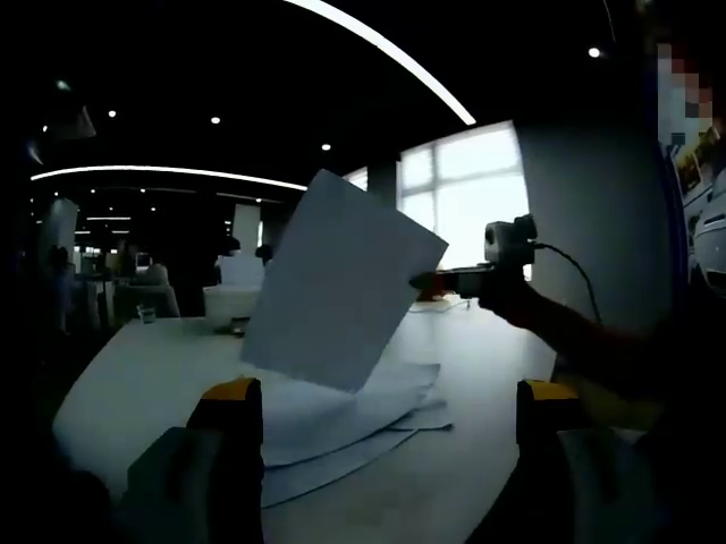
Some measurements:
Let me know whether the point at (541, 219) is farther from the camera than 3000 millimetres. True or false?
False.
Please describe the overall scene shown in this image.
The image shows a dim indoor space resembling an office, with a dark ceiling, curved strip lights and a bright window. In the foreground, an arm extends a handheld device that holds a sheet above a pale table, where further sheets are lying. Chairs and other furnishings are visible in the background.
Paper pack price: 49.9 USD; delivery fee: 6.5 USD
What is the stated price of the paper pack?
49.9 USD
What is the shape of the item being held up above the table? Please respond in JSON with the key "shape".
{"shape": "rectangular"}
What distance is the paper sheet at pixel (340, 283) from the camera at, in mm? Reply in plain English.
In camera coordinates, the paper sheet at pixel (340, 283) has a depth of 304 millimetres.
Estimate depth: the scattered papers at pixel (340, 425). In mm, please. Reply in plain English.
Seen from the camera, the scattered papers at pixel (340, 425) lies at a depth of 288 millimetres.
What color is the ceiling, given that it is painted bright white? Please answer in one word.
Black
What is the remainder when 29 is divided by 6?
The remainder is 5.
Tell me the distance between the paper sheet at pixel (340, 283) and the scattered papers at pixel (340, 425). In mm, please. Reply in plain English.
Between the paper sheet at pixel (340, 283) and the scattered papers at pixel (340, 425), the distance is 206 millimetres.
